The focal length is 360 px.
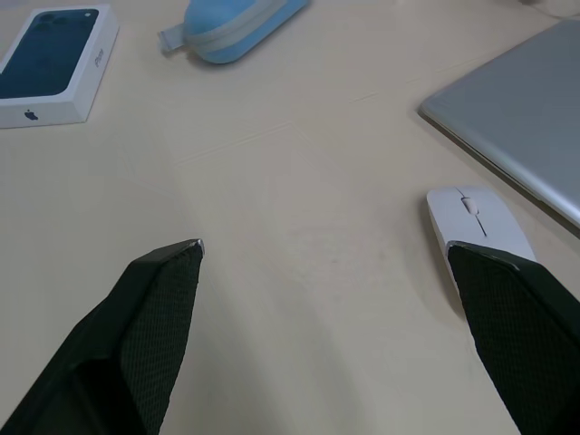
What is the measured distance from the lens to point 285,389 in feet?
0.677

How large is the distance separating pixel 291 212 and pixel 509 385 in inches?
8.66

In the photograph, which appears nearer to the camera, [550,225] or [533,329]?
[533,329]

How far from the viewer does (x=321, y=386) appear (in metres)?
0.207

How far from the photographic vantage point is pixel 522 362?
69 millimetres

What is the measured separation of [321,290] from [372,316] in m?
0.037

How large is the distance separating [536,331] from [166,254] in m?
0.078

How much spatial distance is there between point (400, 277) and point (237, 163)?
171 mm

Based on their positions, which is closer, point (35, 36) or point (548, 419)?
point (548, 419)

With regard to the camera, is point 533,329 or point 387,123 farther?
point 387,123

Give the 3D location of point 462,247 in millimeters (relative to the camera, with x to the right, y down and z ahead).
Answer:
(45, 8, 92)

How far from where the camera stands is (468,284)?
8.9 centimetres

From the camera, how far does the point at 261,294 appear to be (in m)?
0.245

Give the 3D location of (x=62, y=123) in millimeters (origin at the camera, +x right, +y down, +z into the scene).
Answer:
(-225, -92, 348)

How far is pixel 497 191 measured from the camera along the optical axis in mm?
281

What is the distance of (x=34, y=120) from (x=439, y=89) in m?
0.404

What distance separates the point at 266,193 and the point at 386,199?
0.319ft

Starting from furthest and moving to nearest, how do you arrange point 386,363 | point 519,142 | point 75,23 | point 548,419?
point 75,23, point 519,142, point 386,363, point 548,419

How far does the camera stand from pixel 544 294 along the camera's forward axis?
0.066m

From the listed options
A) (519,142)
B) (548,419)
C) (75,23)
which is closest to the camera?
(548,419)

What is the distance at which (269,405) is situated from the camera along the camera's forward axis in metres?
0.201

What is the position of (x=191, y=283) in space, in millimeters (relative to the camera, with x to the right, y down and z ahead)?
(-26, 17, 93)

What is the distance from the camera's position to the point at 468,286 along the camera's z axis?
0.293 feet
